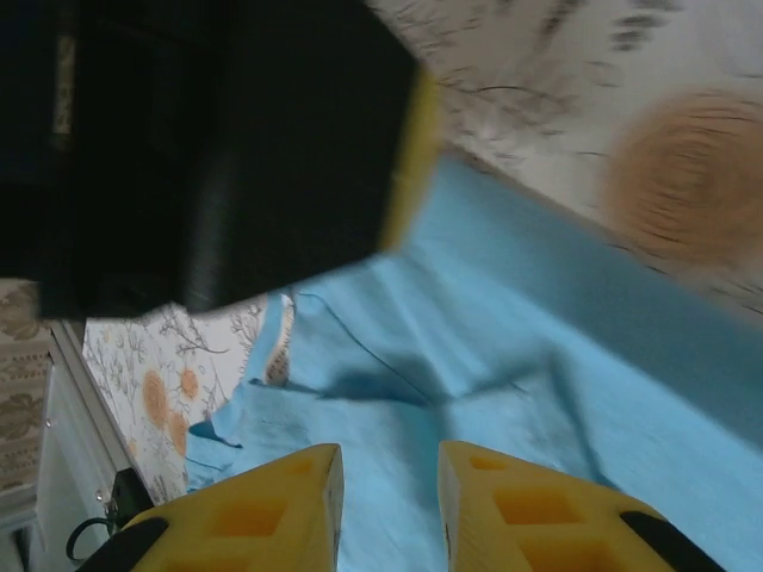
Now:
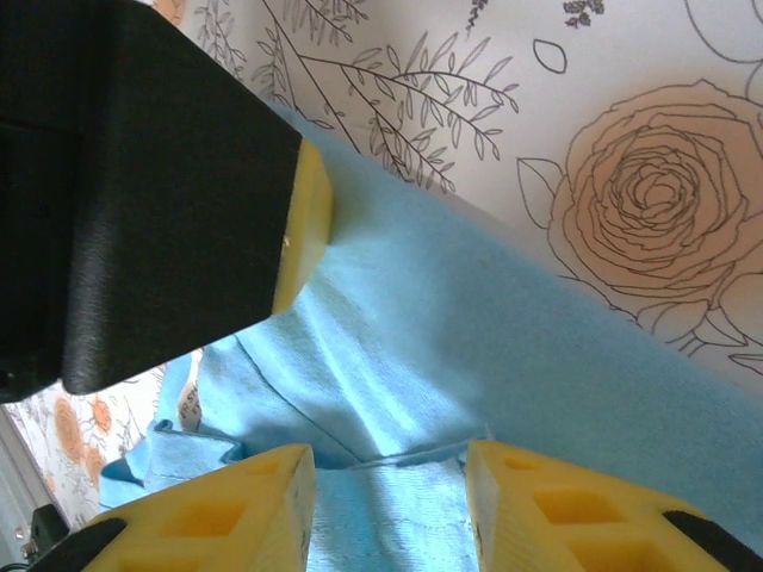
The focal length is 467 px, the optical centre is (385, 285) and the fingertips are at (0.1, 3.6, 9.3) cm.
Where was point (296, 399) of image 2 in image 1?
[378, 351]
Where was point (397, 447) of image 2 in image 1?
[463, 384]
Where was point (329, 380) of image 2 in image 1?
[408, 335]
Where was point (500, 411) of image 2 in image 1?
[556, 353]
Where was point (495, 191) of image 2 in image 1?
[554, 179]
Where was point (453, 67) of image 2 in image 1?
[526, 83]
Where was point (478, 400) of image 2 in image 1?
[535, 345]
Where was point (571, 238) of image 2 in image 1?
[614, 214]
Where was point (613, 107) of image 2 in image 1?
[652, 113]
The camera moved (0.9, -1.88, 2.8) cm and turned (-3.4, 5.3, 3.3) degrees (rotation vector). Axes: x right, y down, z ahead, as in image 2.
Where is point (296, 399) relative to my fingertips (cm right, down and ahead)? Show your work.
In image 1: (378, 351)
Lens distortion: small
Without the rotation = (378, 351) rotated by (3.4, -5.3, -3.3) degrees = (338, 325)
Parallax in y = 325 - 399 = -74 px
Pixels from centre = 325 - 285 = 40 px
Depth = (focal length · move down - pixels from centre · move ahead) / parallax = (467 · (-1.88) - 40 · 2.8) / (-74) = (-877.96 - 112) / (-74) = -989.96 / (-74) = 13.4 cm
Right of the camera = (x - centre x) · depth / focal length = (296 - 385) · 13.4 / 467 = -2.6 cm
Down from the camera = (y - centre y) · depth / focal length = (399 - 285) · 13.4 / 467 = 3.3 cm
Offset = (right, down, depth) - fingertips = (-2.6, 3.3, 13.4) - (0.1, 3.6, 9.3) = (-2.7, -0.3, 4.1) cm
Between the fingers? no
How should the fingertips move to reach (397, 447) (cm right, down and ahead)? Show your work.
In image 1: (463, 384)
Lens distortion: small
Without the rotation = (463, 384) rotated by (3.4, -5.3, -3.3) degrees = (423, 351)
Parallax in y = 351 - 447 = -96 px
Pixels from centre = 351 - 285 = 66 px
Depth = (focal length · move down - pixels from centre · move ahead) / parallax = (467 · (-1.88) - 66 · 2.8) / (-96) = (-877.96 - 184.8) / (-96) = -1062.76 / (-96) = 11.1 cm
Right of the camera = (x - centre x) · depth / focal length = (397 - 385) · 11.1 / 467 = 0.3 cm
Down from the camera = (y - centre y) · depth / focal length = (447 - 285) · 11.1 / 467 = 3.9 cm
Offset = (right, down, depth) - fingertips = (0.3, 3.9, 11.1) - (0.1, 3.6, 9.3) = (0.2, 0.3, 1.8) cm
Between the fingers? maybe
